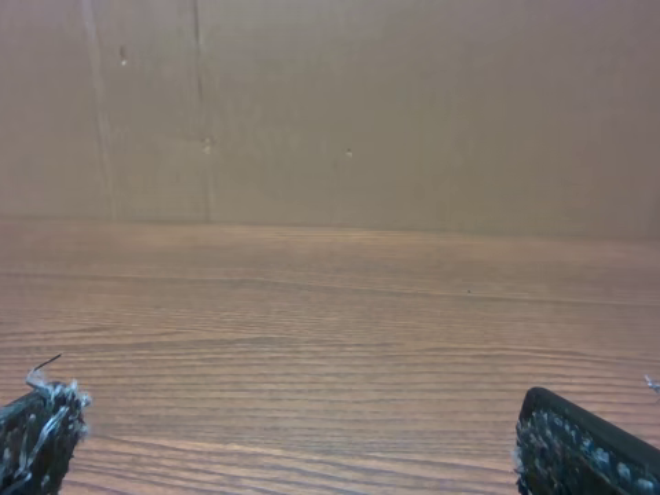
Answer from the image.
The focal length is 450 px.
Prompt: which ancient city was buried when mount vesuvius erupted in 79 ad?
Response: pompeii was buried by that eruption, along with nearby herculaneum.

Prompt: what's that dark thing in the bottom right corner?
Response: it looks like one of the gripper's fingers, black with a rough, scuffed surface.

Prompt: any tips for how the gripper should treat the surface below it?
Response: come down slowly and stop before pressing hard, so the fingers don't scratch the wood grain.

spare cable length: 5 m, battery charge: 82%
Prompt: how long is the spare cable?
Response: the spare cable is 5 m long.

Prompt: What is the distance between the camera and the surface at (202, 84)?
Response: 56.1 cm

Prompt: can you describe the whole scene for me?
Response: a brown surface with wood grain stretches across the lower part of the view, with a plain tan upright panel behind it. two dark, worn gripper fingers poke in at the bottom corners, and there's nothing sitting in the open space between them.

